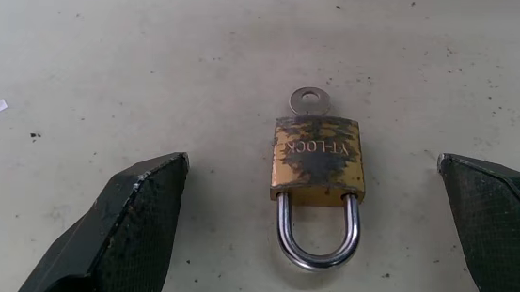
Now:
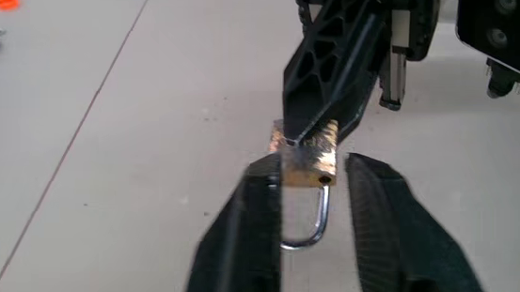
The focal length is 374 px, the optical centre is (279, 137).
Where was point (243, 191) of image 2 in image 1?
on the gripper
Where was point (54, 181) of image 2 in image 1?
out of view
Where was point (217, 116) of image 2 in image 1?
out of view
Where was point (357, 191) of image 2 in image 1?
on the gripper
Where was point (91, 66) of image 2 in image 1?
out of view
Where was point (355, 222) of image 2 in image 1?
on the gripper
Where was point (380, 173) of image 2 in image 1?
on the gripper
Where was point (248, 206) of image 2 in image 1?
on the gripper
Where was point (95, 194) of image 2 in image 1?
out of view
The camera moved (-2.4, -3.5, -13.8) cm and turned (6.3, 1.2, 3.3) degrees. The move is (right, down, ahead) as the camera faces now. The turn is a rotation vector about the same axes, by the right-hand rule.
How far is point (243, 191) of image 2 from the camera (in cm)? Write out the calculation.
Same point in image 1: it moves with the camera, so can't triangulate
Depth ≈ 7.9 cm
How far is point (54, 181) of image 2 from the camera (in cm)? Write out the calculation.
Same point in image 1: out of view, so can't triangulate
Depth ≈ 26.6 cm
